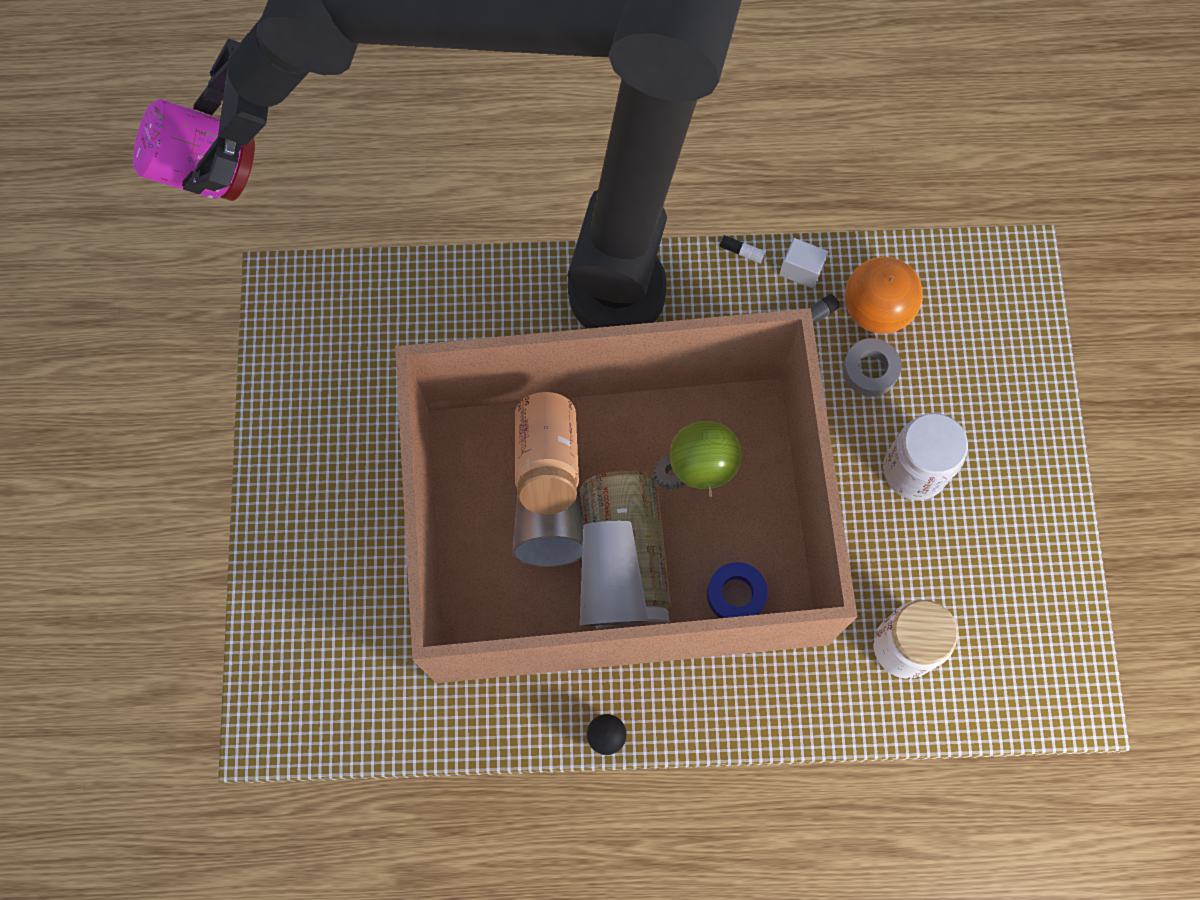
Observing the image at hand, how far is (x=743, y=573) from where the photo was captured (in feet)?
4.524

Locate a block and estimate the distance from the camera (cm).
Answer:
[803,263], 145.7 cm

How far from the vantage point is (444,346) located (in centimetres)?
129.4

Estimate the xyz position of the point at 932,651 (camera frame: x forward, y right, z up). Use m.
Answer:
(1.279, 0.314, -0.190)

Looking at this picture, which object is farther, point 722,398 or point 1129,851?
point 1129,851

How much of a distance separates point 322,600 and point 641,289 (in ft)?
1.497

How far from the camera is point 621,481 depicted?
1.345 m

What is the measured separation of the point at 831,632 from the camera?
129.5 centimetres

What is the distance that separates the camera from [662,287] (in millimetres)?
1457

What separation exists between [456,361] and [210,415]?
119.0 centimetres

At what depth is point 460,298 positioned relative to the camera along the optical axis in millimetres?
1492

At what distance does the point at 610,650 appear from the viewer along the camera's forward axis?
1270mm

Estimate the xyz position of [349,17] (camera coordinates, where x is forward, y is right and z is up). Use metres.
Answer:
(1.113, -0.206, 0.355)

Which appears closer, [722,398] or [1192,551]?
[722,398]

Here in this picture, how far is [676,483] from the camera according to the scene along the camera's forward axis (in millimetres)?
1355

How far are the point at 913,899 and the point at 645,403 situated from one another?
1115 mm

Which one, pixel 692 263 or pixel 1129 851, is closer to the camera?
pixel 692 263

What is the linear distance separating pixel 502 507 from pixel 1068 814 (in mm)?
1253
